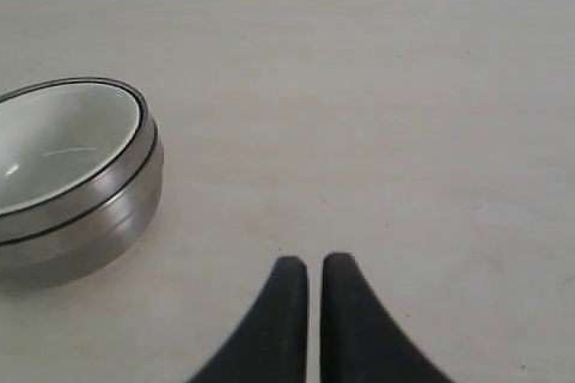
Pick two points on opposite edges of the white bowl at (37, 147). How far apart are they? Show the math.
True size: about 13.8 cm
Edges: (49, 81), (49, 286)
Size in pixels = 286 - 81 = 205 px
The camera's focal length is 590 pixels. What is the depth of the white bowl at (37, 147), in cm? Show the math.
Distance = focal length * true size / size in pixels = 590 * 13.8 / 205 = 39.7 cm
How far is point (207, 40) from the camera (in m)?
0.634
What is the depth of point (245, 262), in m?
0.361
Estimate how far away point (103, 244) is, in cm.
33.2
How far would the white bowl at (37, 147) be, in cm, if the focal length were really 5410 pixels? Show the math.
Distance = focal length * true size / size in pixels = 5410 * 13.8 / 205 = 364.2 cm
